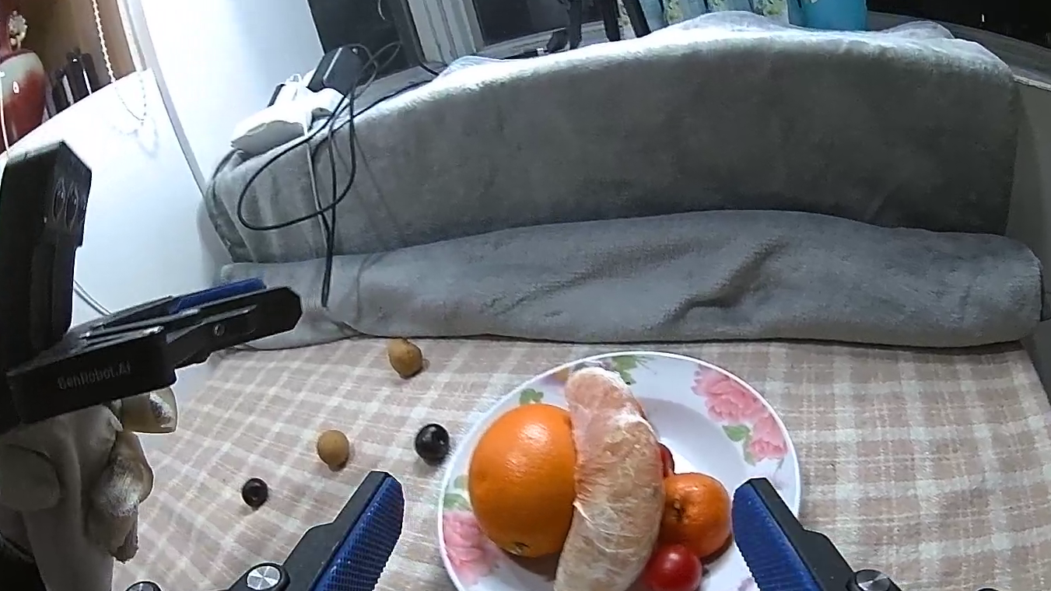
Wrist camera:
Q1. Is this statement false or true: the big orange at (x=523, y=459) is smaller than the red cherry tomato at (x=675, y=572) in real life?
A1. False.

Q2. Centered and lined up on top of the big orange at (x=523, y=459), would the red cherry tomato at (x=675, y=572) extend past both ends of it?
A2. No.

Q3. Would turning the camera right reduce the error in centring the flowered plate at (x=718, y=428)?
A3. Yes.

